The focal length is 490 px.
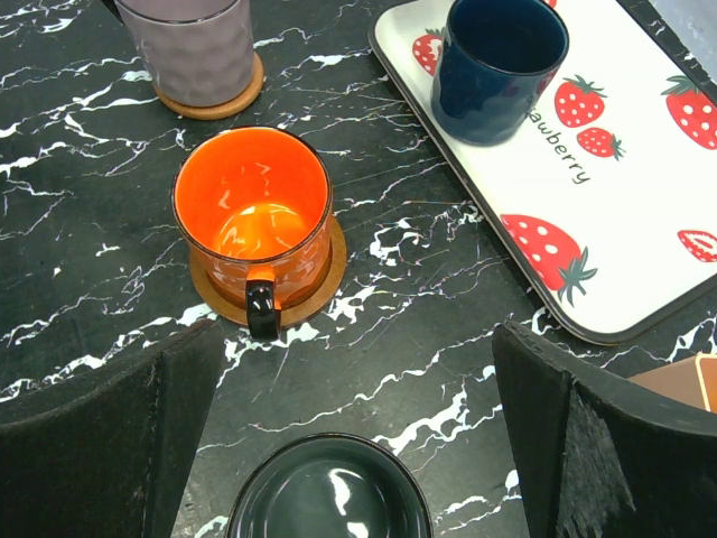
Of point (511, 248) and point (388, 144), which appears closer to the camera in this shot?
point (511, 248)

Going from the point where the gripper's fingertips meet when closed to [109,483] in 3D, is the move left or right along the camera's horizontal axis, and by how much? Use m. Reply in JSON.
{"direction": "left", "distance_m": 0.044}

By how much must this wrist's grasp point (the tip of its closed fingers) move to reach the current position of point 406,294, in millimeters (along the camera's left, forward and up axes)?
(-36, 204, 1)

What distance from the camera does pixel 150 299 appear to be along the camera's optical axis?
340mm

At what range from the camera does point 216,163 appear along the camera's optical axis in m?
0.291

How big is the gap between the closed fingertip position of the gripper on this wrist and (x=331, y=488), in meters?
0.185

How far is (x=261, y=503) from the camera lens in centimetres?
28.3

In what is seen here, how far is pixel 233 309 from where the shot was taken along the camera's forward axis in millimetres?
333

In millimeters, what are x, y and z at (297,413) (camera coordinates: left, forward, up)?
(39, 316, -93)

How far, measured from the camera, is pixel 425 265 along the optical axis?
36.4 centimetres

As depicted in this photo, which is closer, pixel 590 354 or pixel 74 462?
pixel 74 462

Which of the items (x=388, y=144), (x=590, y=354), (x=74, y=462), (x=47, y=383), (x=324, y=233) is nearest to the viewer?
(x=74, y=462)

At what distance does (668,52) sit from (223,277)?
1.602 ft

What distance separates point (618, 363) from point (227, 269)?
0.917 feet

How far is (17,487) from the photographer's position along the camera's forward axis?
66mm

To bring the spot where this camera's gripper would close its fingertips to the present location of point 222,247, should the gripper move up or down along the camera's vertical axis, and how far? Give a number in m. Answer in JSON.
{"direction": "up", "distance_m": 0.033}

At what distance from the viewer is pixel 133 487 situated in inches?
3.81

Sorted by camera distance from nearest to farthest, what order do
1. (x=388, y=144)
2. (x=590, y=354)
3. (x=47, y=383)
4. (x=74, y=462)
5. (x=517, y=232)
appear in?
1. (x=74, y=462)
2. (x=47, y=383)
3. (x=590, y=354)
4. (x=517, y=232)
5. (x=388, y=144)

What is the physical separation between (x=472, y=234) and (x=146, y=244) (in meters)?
0.242

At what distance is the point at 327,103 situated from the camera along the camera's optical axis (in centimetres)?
41.6

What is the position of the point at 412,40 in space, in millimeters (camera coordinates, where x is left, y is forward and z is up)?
(-50, 446, 210)

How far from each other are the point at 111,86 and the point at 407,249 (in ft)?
0.914

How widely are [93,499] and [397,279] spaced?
285 mm

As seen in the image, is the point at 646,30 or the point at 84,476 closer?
the point at 84,476

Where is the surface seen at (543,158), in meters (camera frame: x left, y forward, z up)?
(-0.158, 0.406, 0.094)

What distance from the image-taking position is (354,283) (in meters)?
0.354

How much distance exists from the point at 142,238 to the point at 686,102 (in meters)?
0.489
